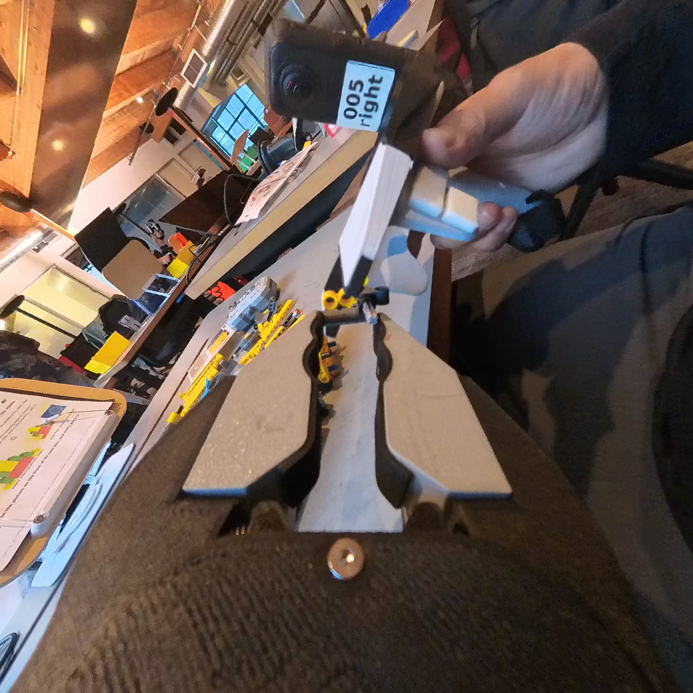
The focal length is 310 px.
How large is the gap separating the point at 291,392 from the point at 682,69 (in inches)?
10.40

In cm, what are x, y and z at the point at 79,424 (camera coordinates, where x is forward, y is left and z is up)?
(55.4, 47.5, -13.8)

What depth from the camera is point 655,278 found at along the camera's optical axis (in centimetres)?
21.8

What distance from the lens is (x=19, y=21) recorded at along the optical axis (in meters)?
3.240

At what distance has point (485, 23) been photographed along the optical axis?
2.060ft

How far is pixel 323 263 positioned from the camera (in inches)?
18.24

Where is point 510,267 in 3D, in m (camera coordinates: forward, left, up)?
(0.324, -0.176, 0.085)

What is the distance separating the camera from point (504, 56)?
2.055 ft

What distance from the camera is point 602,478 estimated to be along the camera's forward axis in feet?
0.627

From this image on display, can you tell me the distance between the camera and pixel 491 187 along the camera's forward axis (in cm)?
19.1

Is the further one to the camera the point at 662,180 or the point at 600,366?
the point at 662,180

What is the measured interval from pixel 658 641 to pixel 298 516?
19.3 cm

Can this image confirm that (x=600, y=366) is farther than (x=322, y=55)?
Yes

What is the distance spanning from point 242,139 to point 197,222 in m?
3.027

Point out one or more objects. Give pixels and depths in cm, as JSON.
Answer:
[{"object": "wooden board", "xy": [119, 401], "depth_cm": 62.1}]

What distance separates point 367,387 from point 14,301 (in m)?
6.650

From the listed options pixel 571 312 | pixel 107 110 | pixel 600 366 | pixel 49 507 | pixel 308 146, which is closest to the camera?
pixel 600 366

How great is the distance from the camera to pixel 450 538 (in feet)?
0.172
